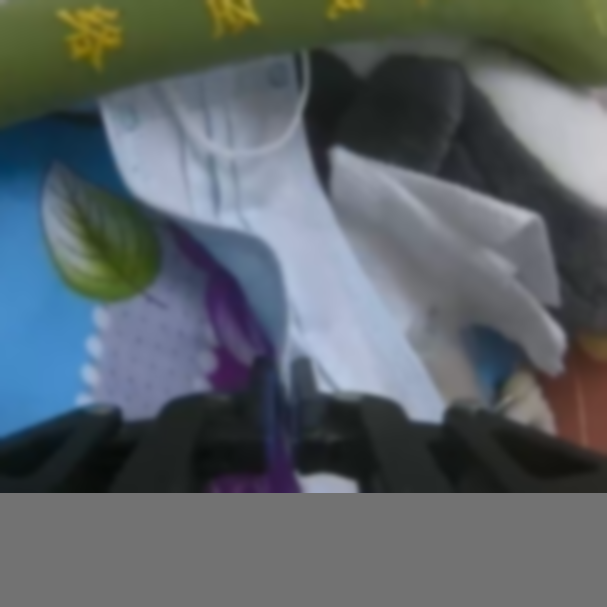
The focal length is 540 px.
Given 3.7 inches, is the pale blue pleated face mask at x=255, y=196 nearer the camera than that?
No.
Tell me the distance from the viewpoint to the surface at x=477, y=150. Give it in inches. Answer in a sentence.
It's about 8.4 inches away.
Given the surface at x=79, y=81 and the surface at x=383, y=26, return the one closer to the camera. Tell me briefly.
The surface at x=79, y=81.
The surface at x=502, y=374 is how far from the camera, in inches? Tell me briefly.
About 11.0 inches from the camera.
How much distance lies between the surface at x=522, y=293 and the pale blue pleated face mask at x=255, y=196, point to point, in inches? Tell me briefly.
Roughly 4.8 inches in a straight line.
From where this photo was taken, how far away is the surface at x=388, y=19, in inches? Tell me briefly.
Maybe 6.4 inches.
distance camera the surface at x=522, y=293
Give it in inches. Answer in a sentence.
It's roughly 8.6 inches from the lens.
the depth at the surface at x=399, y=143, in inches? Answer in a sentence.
Its depth is about 8.3 inches.
